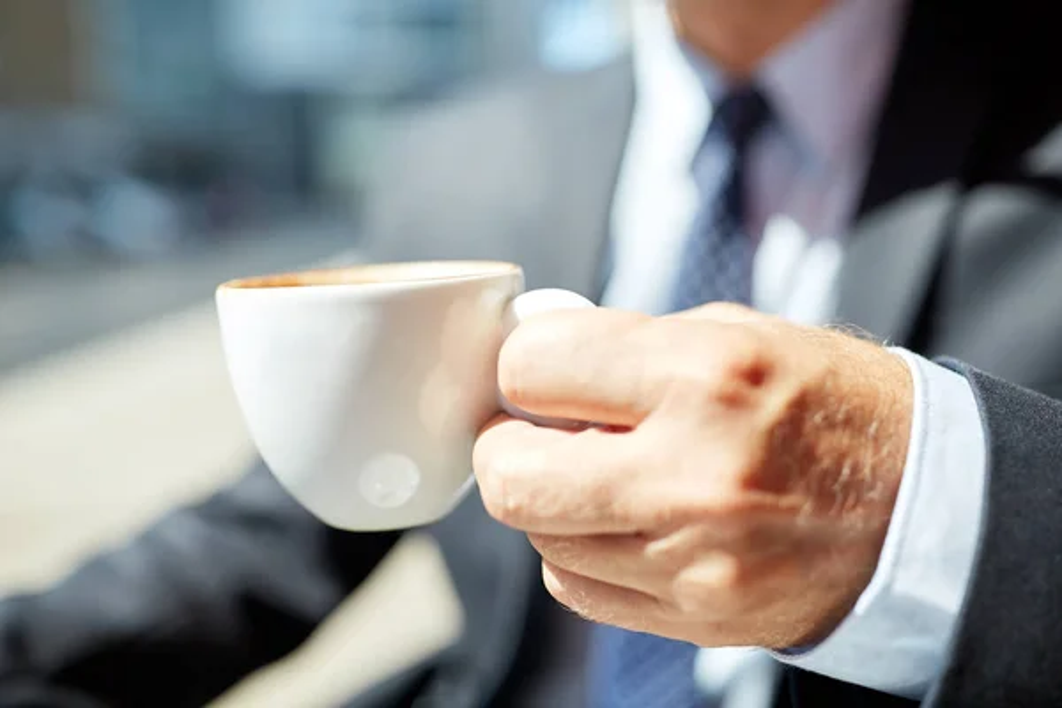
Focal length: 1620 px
The white ceramic cup is at a depth of 17.8 inches.
Comparing the white shirt cuff and the tie knot, the more distant object is the tie knot.
Seen from the camera, the spot at pixel (454,216) lies at a depth of 33.4 inches.
Comparing how far the spot at pixel (997,333) and the spot at pixel (967,547) are from the camera, the farther is the spot at pixel (997,333).
